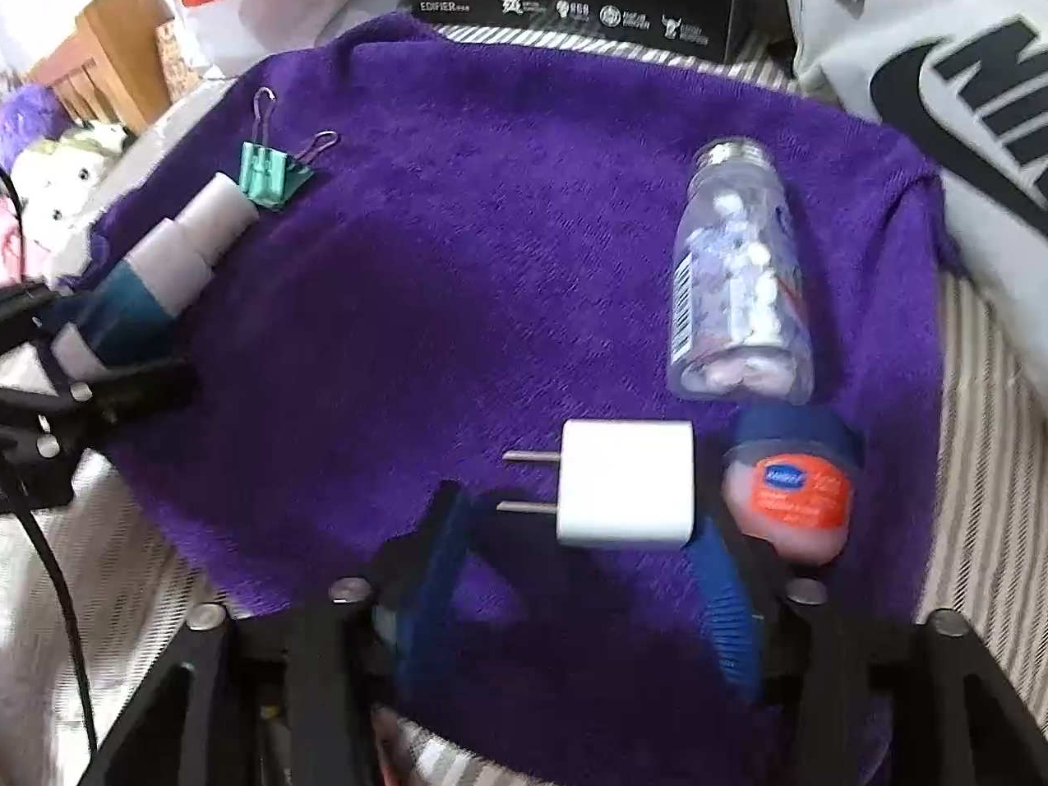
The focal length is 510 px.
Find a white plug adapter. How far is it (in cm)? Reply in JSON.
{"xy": [624, 484], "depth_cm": 10.2}
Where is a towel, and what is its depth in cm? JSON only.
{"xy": [445, 299], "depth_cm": 15.7}
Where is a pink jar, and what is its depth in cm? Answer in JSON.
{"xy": [791, 497], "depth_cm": 10.4}
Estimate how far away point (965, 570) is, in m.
0.110
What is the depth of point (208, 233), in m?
0.155
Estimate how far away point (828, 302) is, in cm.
14.4
